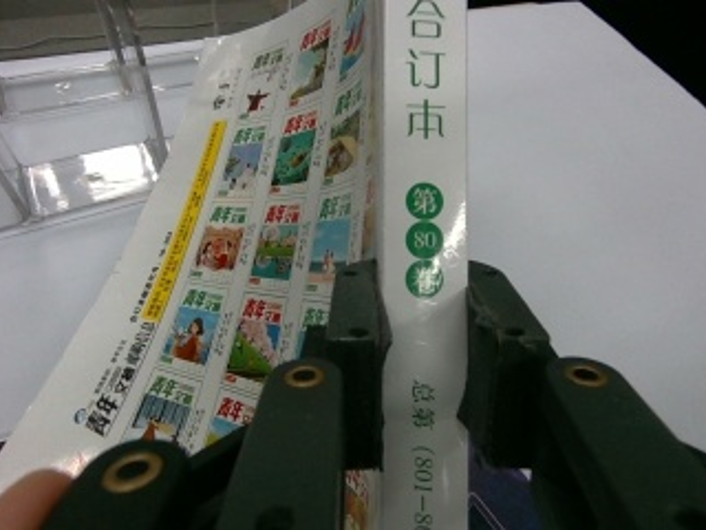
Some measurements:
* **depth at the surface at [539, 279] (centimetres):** 31
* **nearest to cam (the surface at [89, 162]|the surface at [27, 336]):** surface at [27, 336]
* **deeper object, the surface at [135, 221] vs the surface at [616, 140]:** surface at [616, 140]
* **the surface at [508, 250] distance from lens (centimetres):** 32
